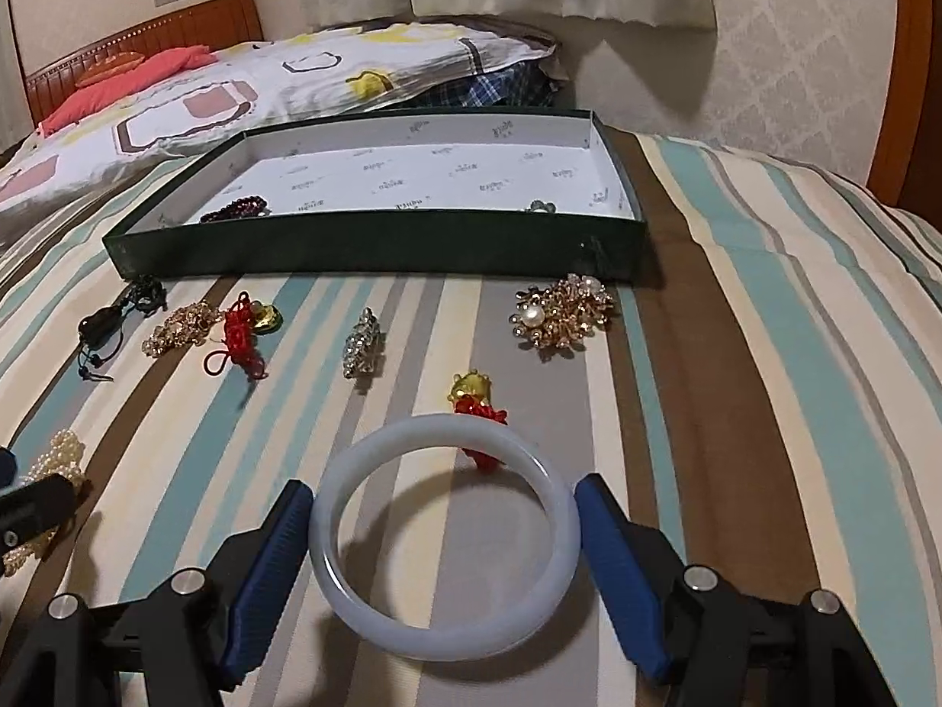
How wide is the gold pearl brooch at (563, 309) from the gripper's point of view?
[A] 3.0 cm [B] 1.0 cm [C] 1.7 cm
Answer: [A]
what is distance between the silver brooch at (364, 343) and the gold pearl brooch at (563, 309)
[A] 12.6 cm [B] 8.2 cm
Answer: [B]
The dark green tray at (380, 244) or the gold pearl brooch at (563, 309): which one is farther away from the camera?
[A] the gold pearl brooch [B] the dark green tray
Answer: [B]
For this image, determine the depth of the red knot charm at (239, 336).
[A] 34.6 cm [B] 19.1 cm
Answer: [B]
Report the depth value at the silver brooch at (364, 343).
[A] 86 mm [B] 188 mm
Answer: [B]
